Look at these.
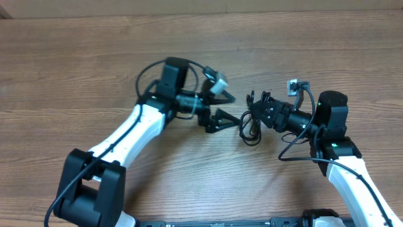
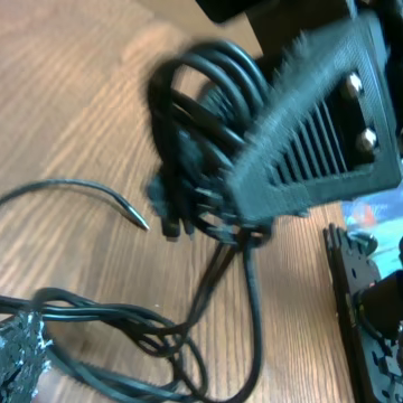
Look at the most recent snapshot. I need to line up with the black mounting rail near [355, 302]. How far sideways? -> Right by 15.0 centimetres
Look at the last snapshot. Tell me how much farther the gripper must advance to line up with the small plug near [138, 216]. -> 25.1 centimetres
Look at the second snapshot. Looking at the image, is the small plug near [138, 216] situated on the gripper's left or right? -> Left
